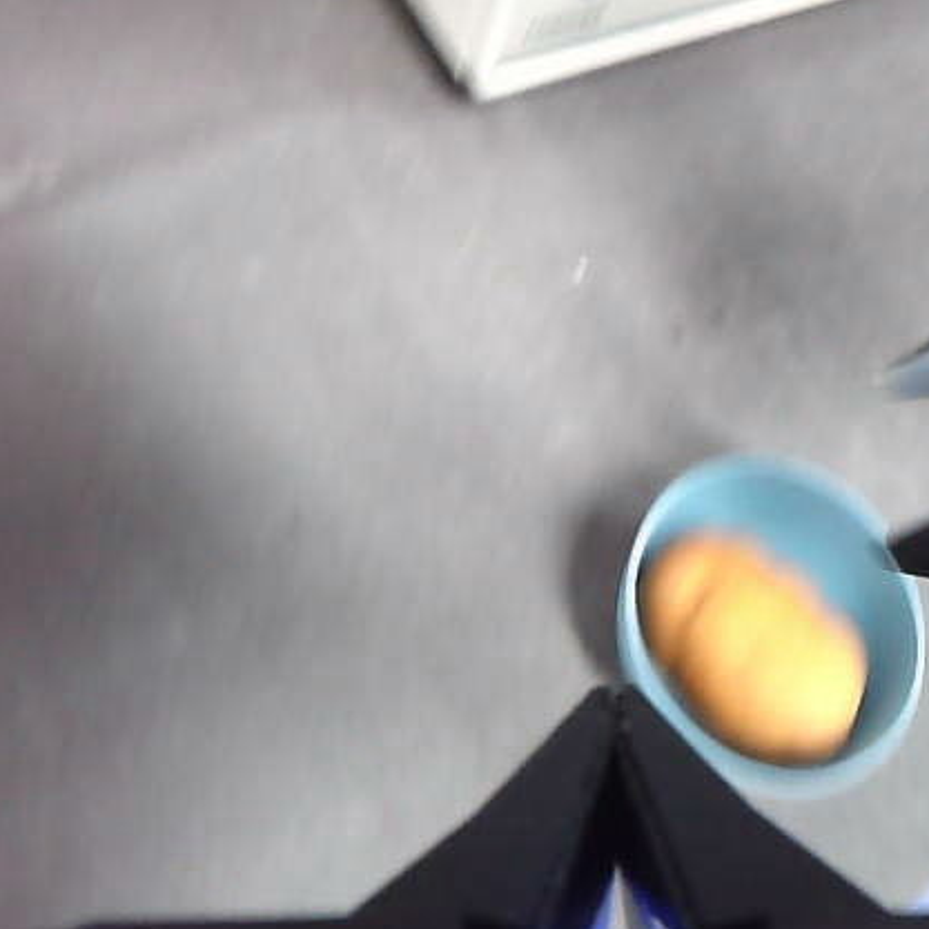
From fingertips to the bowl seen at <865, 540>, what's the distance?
29.2 cm
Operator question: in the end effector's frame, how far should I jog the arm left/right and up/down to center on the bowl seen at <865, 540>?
right: 9.8 cm, down: 7.7 cm
